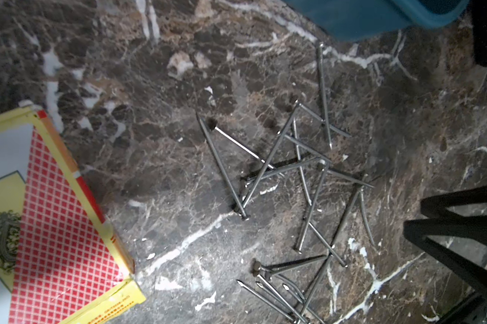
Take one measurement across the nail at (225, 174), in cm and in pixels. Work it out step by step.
Actual size ~ 7.5 cm
Endpoints: (196, 111), (246, 219)
Size in pixels = sqrt((246 - 196)**2 + (219 - 111)**2) = 119 px
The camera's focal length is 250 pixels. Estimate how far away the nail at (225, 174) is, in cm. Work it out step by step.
Distance = focal length * actual size / size in pixels = 250 * 7.5 / 119 = 15.8 cm
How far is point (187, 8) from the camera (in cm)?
14.5
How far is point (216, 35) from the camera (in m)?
0.156
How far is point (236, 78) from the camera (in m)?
0.166
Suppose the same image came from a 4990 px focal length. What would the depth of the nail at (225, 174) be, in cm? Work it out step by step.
Distance = focal length * actual size / size in pixels = 4990 * 7.5 / 119 = 314.5 cm
